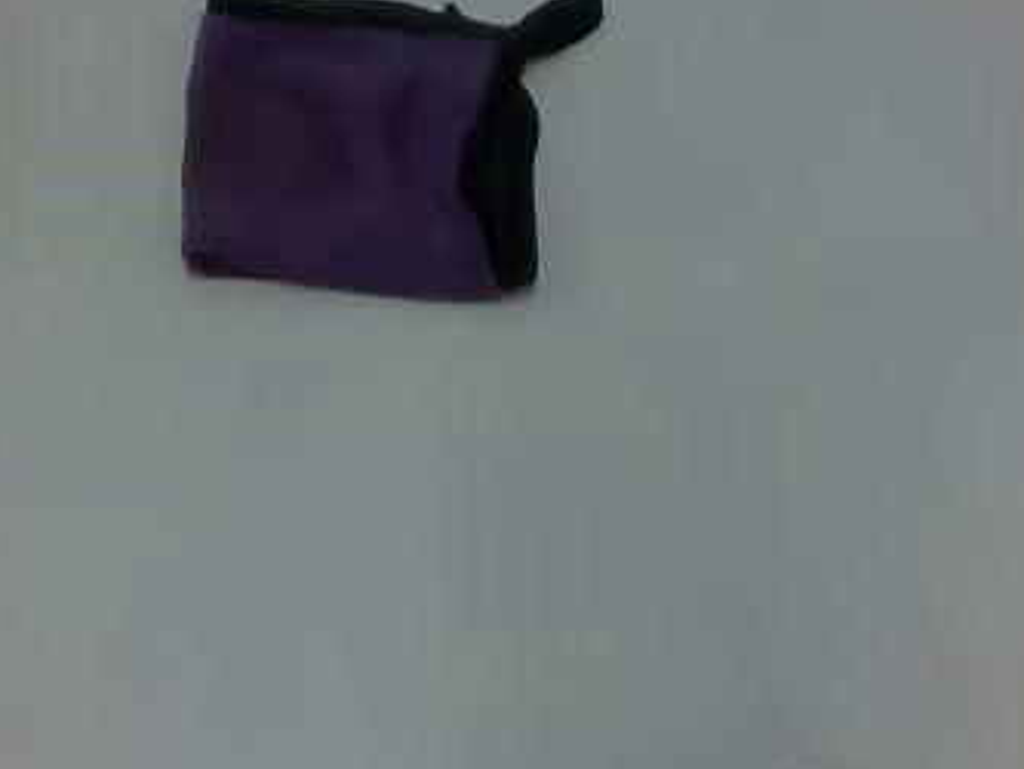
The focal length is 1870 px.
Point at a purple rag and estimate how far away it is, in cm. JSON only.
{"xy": [361, 130], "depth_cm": 60.6}
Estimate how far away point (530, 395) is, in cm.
56.7
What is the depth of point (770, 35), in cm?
64.2
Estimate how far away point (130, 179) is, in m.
0.605
